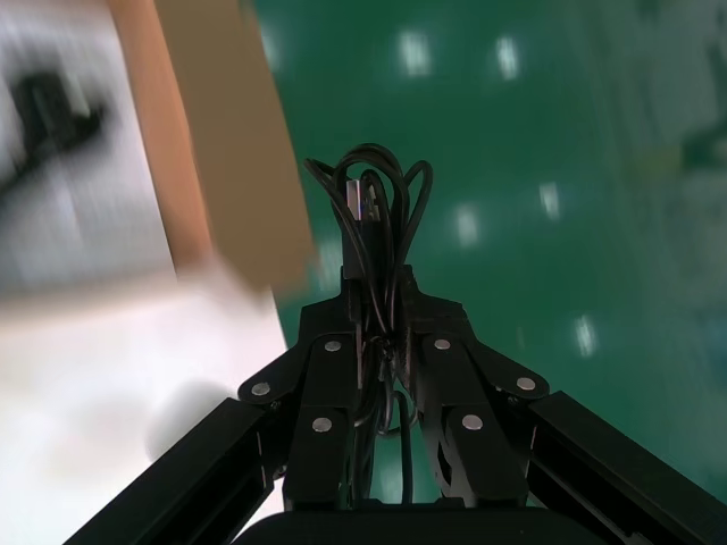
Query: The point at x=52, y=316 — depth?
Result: approx. 34.1 cm
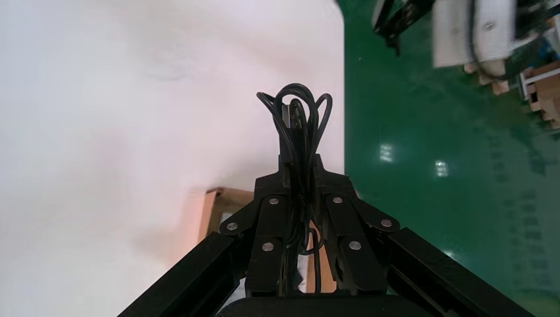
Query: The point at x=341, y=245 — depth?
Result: approx. 9.0 cm
